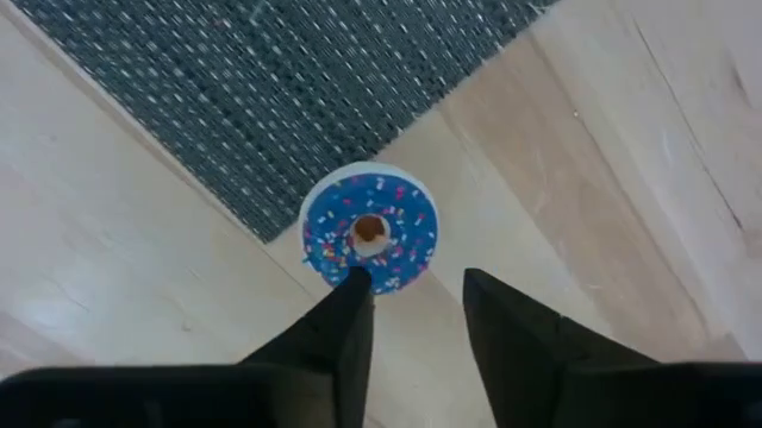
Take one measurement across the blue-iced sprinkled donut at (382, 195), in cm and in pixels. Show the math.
Real size ≈ 4.3 cm
Opposite edges: (303, 233), (436, 233)
Apparent size = 436 − 303 = 133 px
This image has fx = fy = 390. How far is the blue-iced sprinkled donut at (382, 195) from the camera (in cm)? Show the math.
Distance = focal length × real size / apparent size = 390 × 4.3 / 133 = 12.6 cm
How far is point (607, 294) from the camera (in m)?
0.165
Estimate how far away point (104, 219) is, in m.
0.140
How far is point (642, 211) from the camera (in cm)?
15.2
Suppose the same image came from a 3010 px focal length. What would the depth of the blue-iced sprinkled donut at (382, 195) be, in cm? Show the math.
Distance = focal length × real size / apparent size = 3010 × 4.3 / 133 = 97.3 cm
